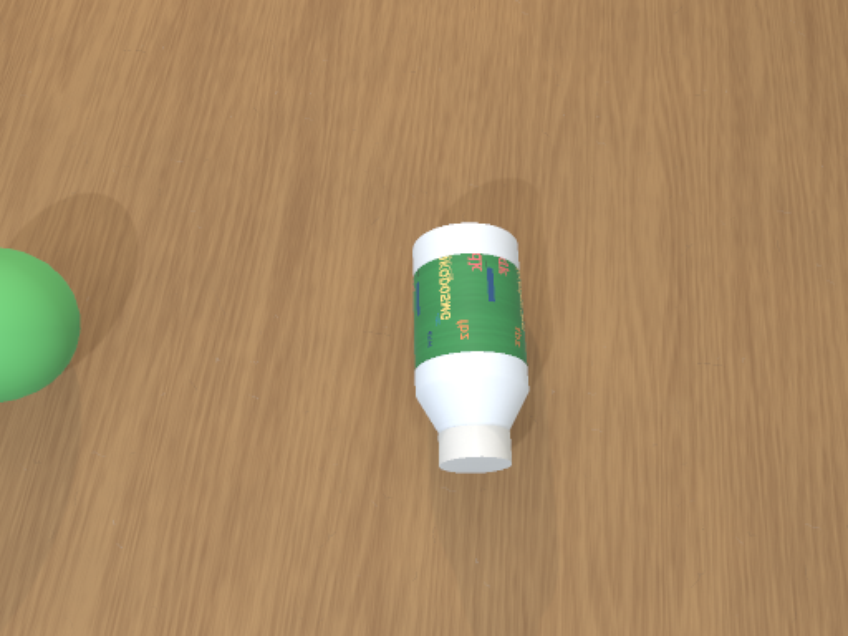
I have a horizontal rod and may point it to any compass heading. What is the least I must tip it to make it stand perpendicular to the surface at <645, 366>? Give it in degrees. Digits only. 90
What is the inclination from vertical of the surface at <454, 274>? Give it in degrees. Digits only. 74
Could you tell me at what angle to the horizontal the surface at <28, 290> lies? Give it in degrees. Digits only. 48
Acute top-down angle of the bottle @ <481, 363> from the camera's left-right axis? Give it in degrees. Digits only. 89
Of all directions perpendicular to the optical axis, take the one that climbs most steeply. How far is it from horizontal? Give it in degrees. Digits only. 23
